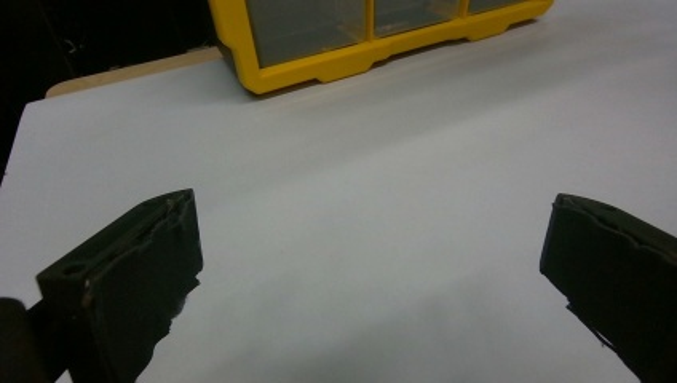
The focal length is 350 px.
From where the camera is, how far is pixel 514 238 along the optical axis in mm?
204

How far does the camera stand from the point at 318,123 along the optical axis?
0.299 m

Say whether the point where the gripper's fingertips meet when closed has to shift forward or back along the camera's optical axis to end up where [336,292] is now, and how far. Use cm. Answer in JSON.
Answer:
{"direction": "forward", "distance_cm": 7.2}

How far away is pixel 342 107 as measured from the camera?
0.315 m

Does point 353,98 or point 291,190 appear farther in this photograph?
point 353,98

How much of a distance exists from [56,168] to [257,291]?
0.213 m

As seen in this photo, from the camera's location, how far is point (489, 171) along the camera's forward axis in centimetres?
24.5

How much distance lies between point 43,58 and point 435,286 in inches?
55.82

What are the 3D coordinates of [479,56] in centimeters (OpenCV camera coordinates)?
(15.4, -14.8, 37.7)

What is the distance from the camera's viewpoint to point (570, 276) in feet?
0.271

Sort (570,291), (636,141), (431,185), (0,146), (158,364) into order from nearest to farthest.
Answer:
(570,291) < (158,364) < (431,185) < (636,141) < (0,146)

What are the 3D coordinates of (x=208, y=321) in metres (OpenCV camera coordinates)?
(-0.067, 0.067, 0.177)

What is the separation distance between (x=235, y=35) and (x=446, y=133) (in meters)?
0.189

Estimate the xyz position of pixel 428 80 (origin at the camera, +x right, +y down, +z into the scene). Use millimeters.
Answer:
(89, -110, 342)

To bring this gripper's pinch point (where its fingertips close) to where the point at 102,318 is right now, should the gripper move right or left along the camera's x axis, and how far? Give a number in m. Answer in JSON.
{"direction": "left", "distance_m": 0.049}

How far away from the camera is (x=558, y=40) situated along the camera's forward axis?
1.296 feet

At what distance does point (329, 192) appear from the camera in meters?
0.239

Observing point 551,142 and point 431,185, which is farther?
point 551,142

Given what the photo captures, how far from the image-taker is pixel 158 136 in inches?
11.70

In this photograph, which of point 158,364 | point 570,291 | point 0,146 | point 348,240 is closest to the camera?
point 570,291

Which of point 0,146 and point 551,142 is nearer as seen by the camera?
point 551,142

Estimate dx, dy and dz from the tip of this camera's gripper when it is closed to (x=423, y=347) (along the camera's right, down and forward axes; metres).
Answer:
(0.031, 0.066, 0.049)

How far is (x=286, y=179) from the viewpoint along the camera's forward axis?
0.251 meters

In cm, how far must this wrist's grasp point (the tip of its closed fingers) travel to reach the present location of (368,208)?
11.4

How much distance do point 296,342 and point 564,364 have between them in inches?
4.83

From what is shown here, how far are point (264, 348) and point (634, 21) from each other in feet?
1.809

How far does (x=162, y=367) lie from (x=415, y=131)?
0.232 m
